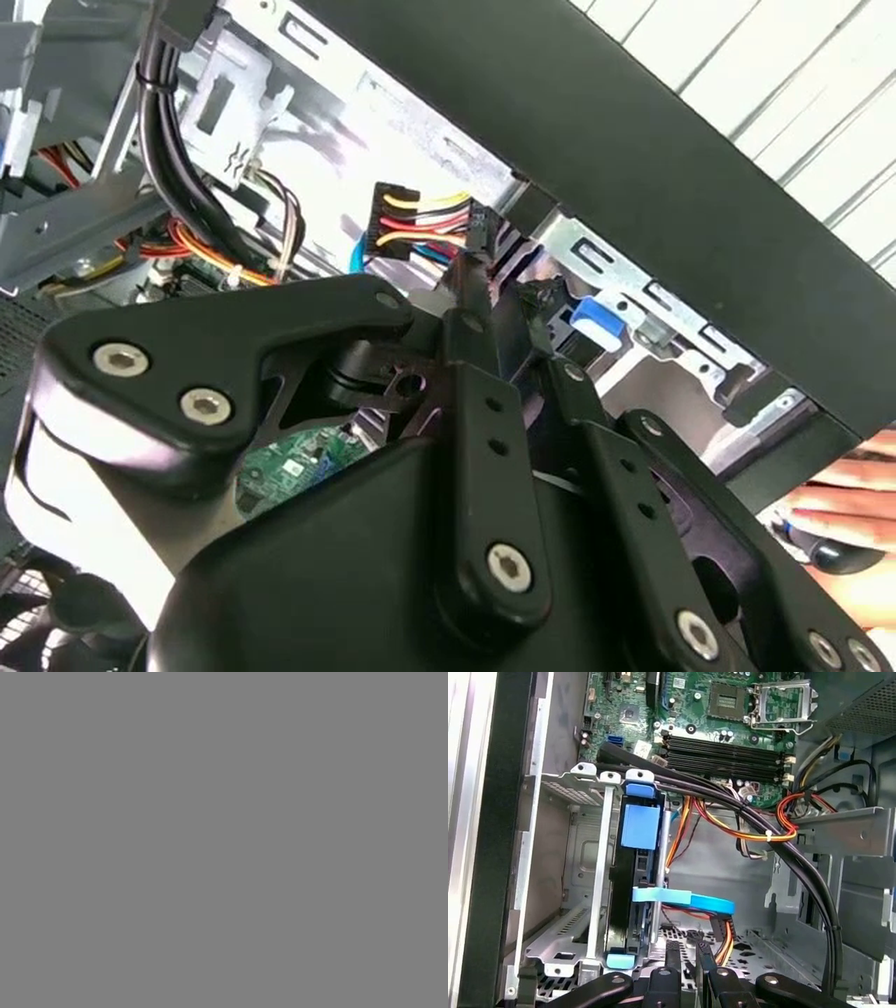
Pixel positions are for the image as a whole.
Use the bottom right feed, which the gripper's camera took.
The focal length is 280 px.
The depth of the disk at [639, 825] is 0.170m.
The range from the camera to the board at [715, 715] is 0.316m.
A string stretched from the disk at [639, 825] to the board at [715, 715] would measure 0.211m.
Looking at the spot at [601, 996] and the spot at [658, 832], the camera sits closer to the spot at [601, 996].
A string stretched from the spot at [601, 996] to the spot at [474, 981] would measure 0.097m.
